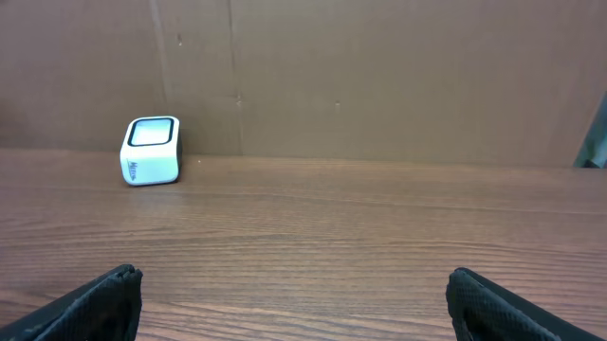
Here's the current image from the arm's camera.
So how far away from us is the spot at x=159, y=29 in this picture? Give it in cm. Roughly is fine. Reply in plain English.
Its depth is about 55 cm.

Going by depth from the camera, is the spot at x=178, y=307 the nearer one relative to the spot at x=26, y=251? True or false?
true

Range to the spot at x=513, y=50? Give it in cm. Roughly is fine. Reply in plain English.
The camera is 51 cm from the spot at x=513, y=50.

